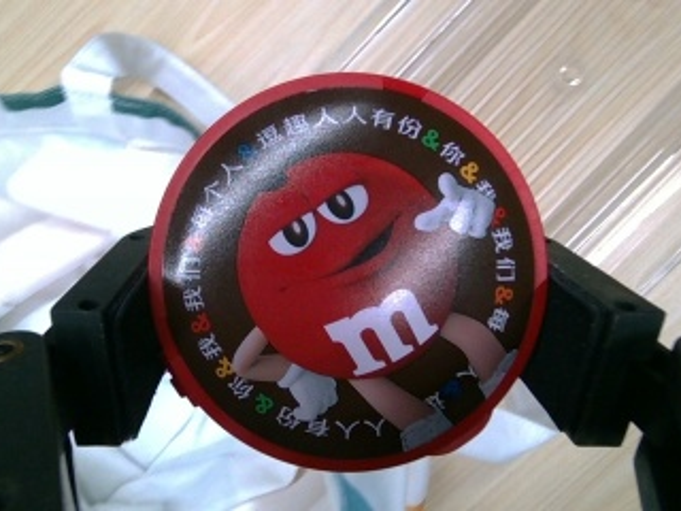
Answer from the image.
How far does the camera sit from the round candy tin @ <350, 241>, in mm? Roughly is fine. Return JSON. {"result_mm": 74}
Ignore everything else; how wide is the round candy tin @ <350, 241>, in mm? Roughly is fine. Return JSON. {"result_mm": 65}
